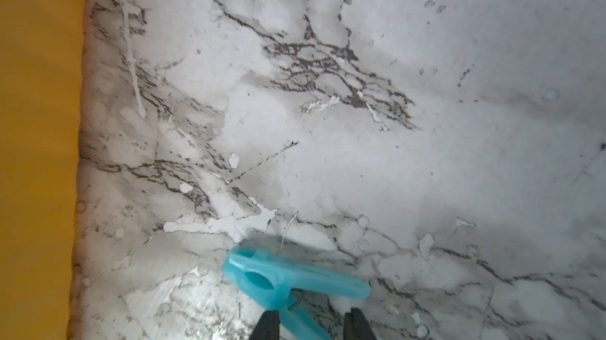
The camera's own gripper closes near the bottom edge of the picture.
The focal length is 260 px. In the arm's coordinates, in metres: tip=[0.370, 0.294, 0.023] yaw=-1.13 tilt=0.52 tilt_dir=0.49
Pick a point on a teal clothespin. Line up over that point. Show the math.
Teal clothespin: pixel (272, 276)
Spot straight below the gripper: (314, 315)
Error right in the picture ≈ -0.016 m
Error up in the picture ≈ 0.016 m
Picture right, in the arm's axes = (cos(yaw), sin(yaw)) = (cos(-1.13), sin(-1.13)) = (0.427, -0.904)
Picture up, in the arm's axes = (-sin(yaw), cos(yaw)) = (0.904, 0.427)
Move = error right * picture right + error up * picture up = -0.016 * (0.427, -0.904) + 0.016 * (0.904, 0.427) = (0.008, 0.021) m
Goal = tip + move = (0.370, 0.294) + (0.008, 0.021) = (0.378, 0.315) m
Distance to move = sqrt(0.008^2 + 0.021^2) = 0.022 m
Lined up before the move (within 0.02 m)? 0.022 >= 0.02, so no
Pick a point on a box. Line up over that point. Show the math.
Box: pixel (15, 158)
Spot straight below the gripper: (314, 315)
Error right in the picture ≈ -0.093 m
Error up in the picture ≈ 0.056 m
Picture right, in the arm's axes = (cos(yaw), sin(yaw)) = (cos(-1.13), sin(-1.13)) = (0.427, -0.904)
Picture up, in the arm's axes = (-sin(yaw), cos(yaw)) = (0.904, 0.427)
Move = error right * picture right + error up * picture up = -0.093 * (0.427, -0.904) + 0.056 * (0.904, 0.427) = (0.011, 0.108) m
Goal = tip + move = (0.370, 0.294) + (0.011, 0.108) = (0.381, 0.402) m
Distance to move = sqrt(0.011^2 + 0.108^2) = 0.109 m
Lined up before the move (within 0.02 m)? 0.109 >= 0.02, so no
